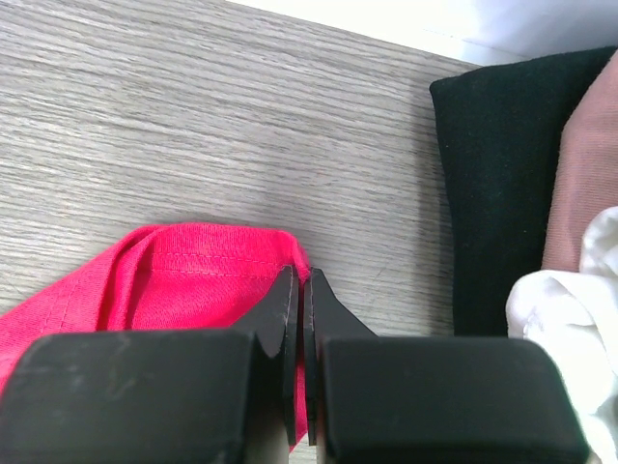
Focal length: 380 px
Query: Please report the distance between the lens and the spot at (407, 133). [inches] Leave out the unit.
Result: 6.4
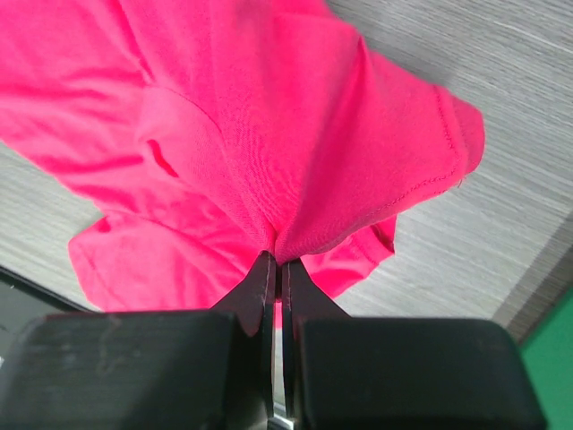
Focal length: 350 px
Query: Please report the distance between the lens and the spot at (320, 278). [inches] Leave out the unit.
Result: 11.6
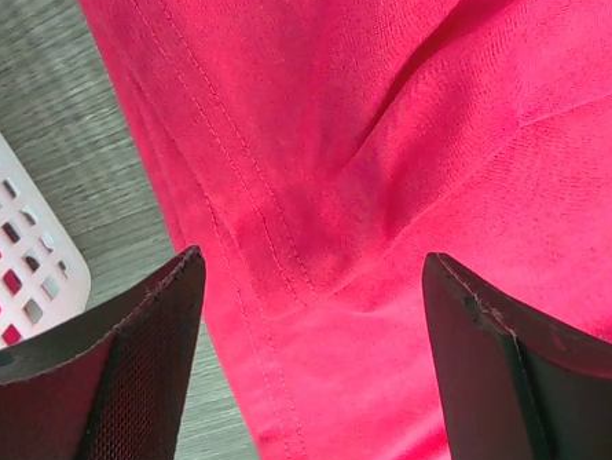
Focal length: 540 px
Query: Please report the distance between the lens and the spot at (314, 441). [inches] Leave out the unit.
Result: 9.0
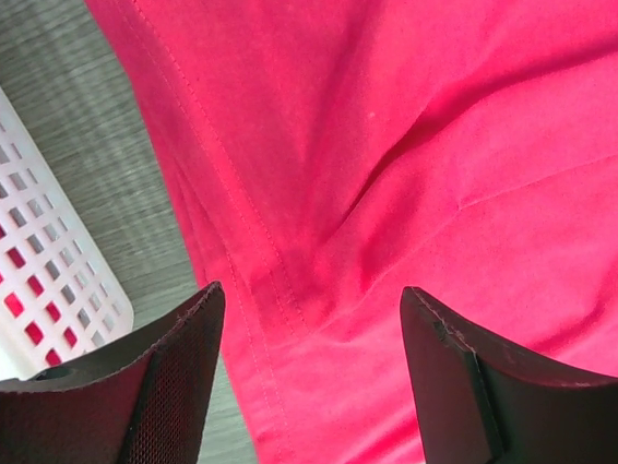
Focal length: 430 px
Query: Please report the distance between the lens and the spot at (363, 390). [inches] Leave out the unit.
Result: 8.7
